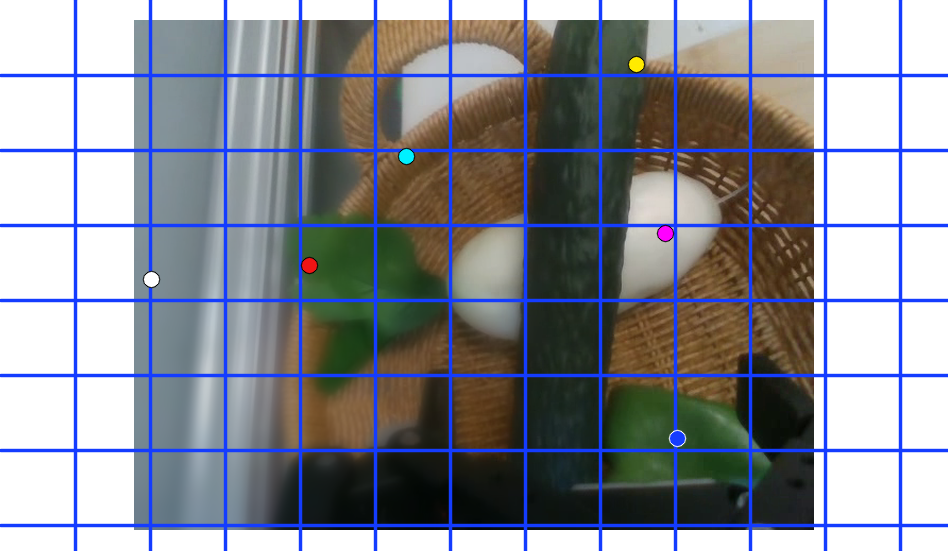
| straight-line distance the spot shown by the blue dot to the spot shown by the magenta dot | 8.5 cm |
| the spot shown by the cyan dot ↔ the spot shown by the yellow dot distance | 12.1 cm |
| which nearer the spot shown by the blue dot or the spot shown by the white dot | the spot shown by the blue dot |
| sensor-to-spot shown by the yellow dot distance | 23.8 cm |
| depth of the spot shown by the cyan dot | 31.3 cm |
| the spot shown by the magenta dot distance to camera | 27.3 cm |
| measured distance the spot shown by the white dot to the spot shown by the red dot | 25.0 cm |
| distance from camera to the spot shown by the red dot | 30.6 cm |
